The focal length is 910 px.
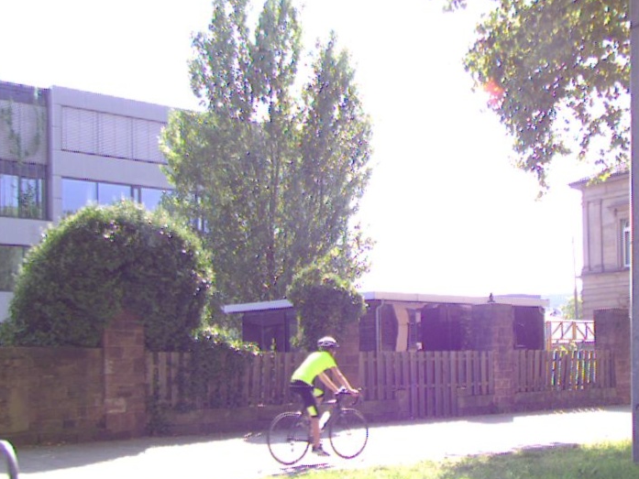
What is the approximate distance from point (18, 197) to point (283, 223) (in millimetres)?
23829

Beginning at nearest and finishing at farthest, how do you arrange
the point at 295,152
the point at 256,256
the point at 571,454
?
the point at 571,454, the point at 256,256, the point at 295,152

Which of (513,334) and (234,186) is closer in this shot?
(513,334)

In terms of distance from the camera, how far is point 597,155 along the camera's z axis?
19025mm

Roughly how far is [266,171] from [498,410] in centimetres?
1676

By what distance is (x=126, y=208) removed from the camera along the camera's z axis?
16.4 metres

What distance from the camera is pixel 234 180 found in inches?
1239

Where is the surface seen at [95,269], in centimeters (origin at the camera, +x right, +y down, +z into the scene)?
(-379, 53, 1607)

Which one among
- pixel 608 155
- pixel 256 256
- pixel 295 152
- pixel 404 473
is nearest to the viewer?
pixel 404 473

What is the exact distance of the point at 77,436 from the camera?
15315 millimetres

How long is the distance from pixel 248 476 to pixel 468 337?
42.5 feet

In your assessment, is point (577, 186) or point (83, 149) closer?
point (577, 186)

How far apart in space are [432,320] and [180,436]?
8.16 m

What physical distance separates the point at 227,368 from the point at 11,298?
3867mm

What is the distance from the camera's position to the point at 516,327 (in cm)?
2341

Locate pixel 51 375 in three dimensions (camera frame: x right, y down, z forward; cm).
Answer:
(-437, 218, 1537)

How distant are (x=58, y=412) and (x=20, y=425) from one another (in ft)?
2.05

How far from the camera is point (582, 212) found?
43409 millimetres

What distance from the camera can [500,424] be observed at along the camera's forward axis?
1698 cm

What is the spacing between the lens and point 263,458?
479 inches

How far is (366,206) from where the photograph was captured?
33738mm

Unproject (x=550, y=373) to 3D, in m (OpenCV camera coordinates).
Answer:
(5.78, 3.21, 22.17)
